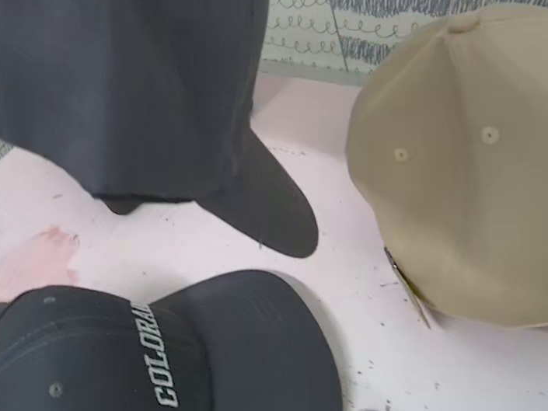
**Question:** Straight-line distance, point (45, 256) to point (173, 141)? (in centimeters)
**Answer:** ~42.0 centimeters

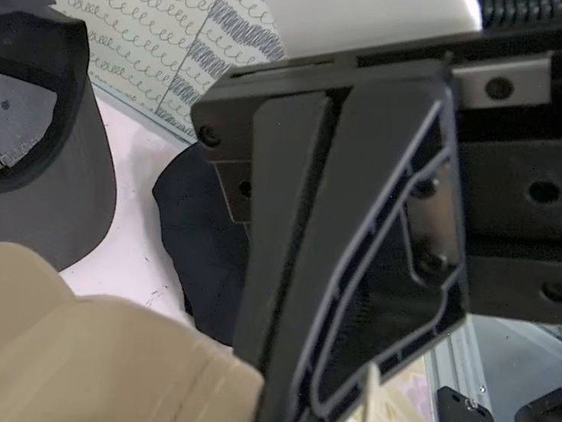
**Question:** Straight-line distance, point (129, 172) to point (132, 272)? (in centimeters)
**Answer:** ~11.7 centimeters

